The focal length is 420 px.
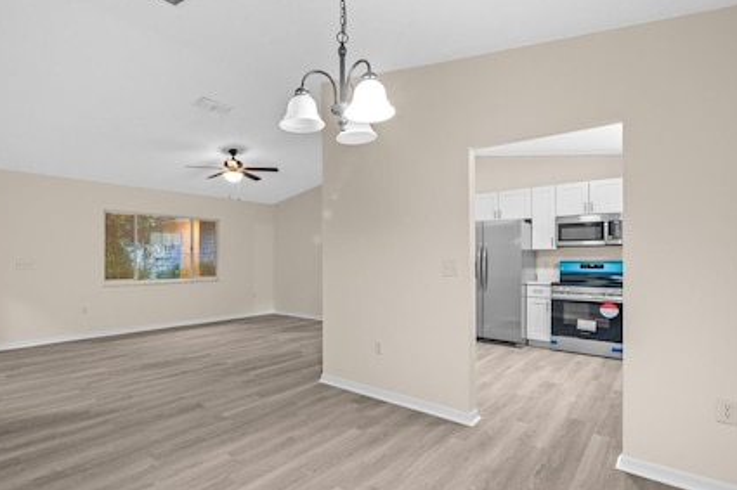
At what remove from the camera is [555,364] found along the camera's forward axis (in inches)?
197

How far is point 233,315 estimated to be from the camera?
8.28m

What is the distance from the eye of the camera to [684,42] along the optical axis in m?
2.64

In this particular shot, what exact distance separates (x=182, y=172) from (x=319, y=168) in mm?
2354

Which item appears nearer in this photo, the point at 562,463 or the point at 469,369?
the point at 562,463

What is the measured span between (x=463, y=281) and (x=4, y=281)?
234 inches

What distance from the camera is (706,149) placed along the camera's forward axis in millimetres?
2567

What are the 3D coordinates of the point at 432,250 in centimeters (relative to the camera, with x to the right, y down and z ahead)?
(48, 5, 350)

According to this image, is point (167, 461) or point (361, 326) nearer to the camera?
point (167, 461)

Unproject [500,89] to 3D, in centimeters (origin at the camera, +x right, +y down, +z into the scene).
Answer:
(91, -112, 320)

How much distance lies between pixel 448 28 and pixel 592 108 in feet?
3.46

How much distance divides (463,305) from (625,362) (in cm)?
103

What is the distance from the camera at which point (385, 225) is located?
376 centimetres

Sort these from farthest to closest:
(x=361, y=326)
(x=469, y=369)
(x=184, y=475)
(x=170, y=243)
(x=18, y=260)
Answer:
(x=170, y=243), (x=18, y=260), (x=361, y=326), (x=469, y=369), (x=184, y=475)

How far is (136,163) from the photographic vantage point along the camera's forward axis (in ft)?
18.9

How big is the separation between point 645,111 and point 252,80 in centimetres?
317

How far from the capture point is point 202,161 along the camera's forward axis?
6.18 meters

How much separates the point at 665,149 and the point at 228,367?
4.24 metres

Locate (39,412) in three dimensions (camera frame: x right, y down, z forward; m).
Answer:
(-2.67, 1.36, 3.04)

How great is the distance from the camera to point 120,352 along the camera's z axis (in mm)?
5118

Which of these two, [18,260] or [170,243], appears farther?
[170,243]

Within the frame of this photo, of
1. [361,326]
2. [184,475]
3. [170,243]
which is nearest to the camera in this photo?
[184,475]

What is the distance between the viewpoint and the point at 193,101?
4.34m
